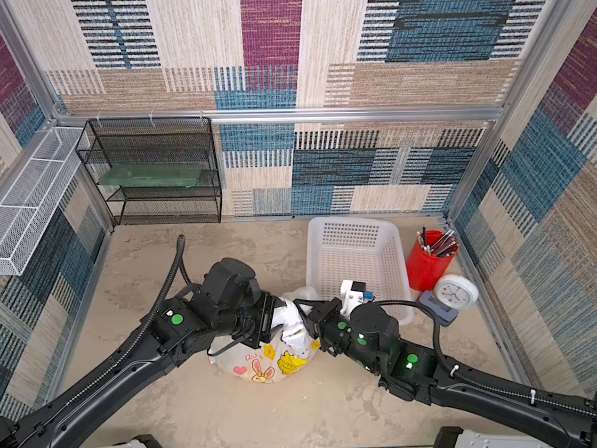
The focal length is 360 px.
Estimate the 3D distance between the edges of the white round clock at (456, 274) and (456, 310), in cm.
10.6
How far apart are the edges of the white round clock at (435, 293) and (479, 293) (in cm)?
10.7
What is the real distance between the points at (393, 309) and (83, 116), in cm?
96.6
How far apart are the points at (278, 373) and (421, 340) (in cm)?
41.6
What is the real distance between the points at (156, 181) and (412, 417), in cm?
86.2
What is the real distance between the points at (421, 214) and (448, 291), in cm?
38.6
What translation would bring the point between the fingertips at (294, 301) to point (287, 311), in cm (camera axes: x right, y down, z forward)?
-1.7, 1.2, -5.0
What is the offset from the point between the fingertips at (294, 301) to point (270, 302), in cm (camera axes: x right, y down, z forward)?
-5.0, -1.4, -10.5
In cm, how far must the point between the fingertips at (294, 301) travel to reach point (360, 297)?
13.2
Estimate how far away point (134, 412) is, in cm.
83.8
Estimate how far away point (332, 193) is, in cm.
121.2
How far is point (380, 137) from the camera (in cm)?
105.0
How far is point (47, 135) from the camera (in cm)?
89.3
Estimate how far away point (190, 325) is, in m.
0.483
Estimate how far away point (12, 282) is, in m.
0.802
